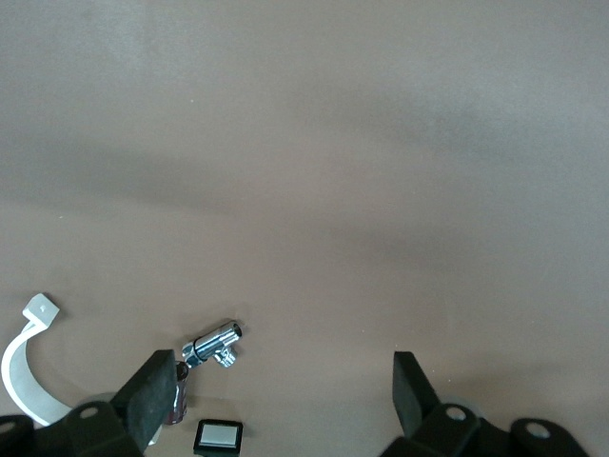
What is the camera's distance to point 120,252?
1.084ft

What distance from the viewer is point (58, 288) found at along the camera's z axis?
34.2 centimetres

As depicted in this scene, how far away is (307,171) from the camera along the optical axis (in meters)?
0.310

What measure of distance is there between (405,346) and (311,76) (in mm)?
283

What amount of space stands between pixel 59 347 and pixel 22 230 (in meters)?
0.128

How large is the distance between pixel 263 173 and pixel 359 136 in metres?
0.085

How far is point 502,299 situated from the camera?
1.226 feet

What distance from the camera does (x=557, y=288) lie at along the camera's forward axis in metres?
0.372

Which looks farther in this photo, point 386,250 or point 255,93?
point 386,250

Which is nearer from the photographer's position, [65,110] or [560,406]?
[65,110]

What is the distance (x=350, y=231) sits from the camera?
1.096ft

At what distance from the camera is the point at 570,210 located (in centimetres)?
33.7

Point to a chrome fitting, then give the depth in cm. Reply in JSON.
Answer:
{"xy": [213, 345], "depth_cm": 35.5}

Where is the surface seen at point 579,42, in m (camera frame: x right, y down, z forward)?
(0.207, -0.145, 0.280)

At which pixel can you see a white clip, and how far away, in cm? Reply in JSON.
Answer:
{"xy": [22, 367], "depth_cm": 36.9}

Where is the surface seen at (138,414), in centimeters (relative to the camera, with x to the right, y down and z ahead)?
(-5.4, 5.9, 11.8)

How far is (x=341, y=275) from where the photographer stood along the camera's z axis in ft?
1.154

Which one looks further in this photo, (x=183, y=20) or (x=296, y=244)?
(x=296, y=244)

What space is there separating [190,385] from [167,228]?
0.184 meters
